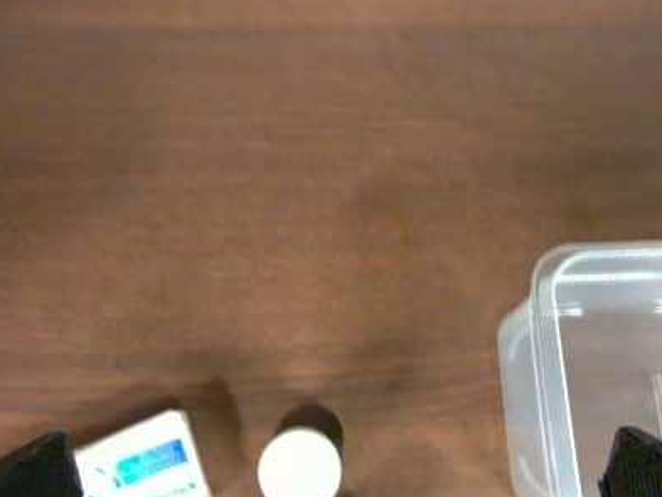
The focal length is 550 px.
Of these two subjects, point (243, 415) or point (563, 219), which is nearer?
point (243, 415)

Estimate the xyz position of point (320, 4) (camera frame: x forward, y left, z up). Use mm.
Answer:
(407, 7, 179)

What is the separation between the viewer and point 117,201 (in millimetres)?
355

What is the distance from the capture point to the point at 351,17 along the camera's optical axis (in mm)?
403

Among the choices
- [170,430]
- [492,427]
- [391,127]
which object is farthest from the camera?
[391,127]

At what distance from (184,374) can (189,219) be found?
0.319 ft

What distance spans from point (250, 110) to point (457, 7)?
173mm

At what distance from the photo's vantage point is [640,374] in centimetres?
31.6

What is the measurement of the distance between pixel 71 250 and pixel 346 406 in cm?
19.5

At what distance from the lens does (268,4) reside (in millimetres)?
407

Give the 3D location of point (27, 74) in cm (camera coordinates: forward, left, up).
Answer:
(38.6, 21.0, 12.0)

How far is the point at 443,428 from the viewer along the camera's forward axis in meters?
0.308

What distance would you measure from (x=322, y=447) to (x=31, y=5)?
1.273 feet

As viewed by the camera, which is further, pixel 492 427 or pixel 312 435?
pixel 492 427

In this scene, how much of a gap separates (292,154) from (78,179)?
0.458 ft

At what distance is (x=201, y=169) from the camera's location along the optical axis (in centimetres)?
36.2

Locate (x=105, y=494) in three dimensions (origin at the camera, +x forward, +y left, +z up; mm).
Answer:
(266, 111, -121)

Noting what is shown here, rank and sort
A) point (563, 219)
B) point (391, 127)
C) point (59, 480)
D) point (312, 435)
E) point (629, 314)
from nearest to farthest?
1. point (59, 480)
2. point (312, 435)
3. point (629, 314)
4. point (563, 219)
5. point (391, 127)

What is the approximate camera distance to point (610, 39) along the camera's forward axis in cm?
39.7

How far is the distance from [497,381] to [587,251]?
110 millimetres

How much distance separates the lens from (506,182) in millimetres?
359

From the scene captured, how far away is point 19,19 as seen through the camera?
40.2 cm

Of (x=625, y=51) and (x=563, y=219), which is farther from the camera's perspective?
(x=625, y=51)
